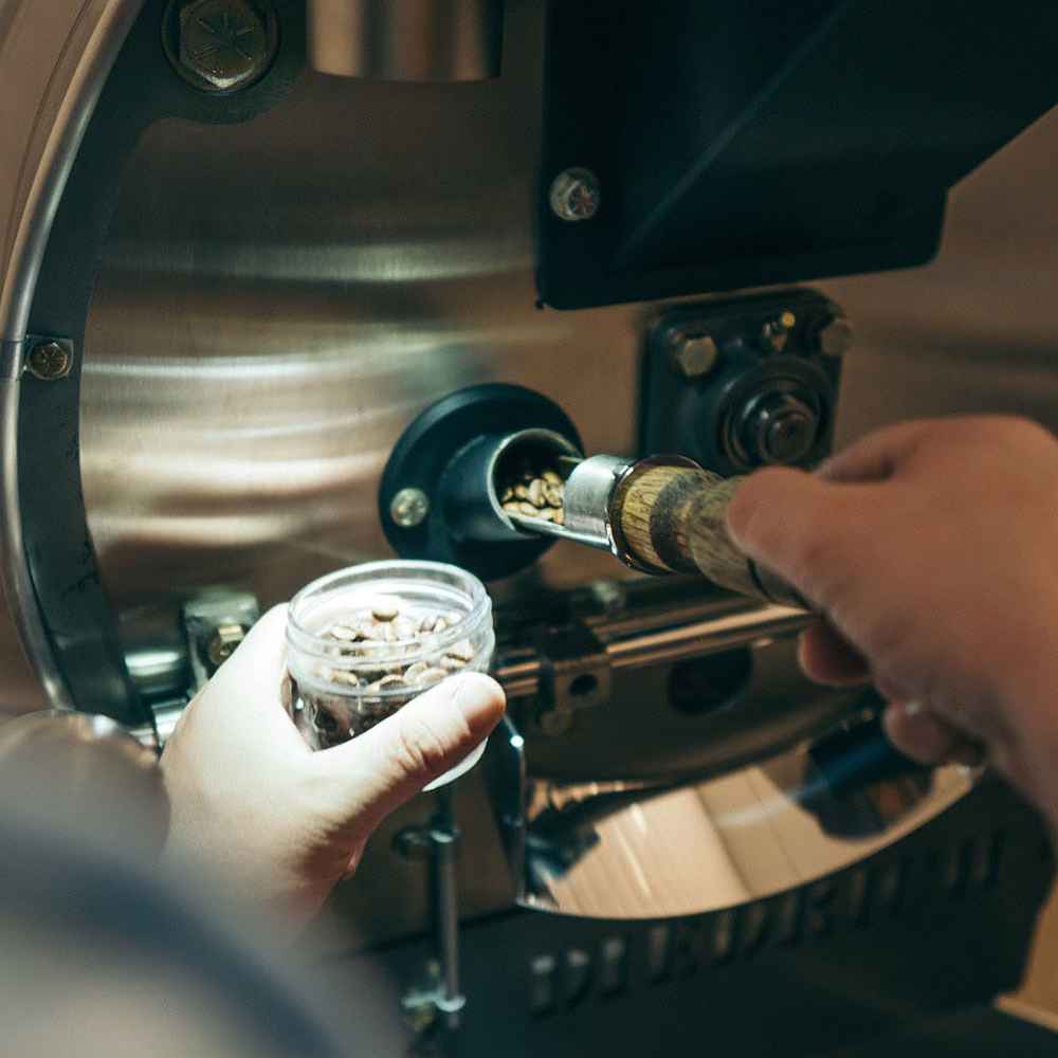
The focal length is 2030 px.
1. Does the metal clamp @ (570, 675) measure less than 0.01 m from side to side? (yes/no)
No
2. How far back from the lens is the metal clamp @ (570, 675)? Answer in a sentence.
In camera coordinates, the metal clamp @ (570, 675) has a depth of 0.978 m.
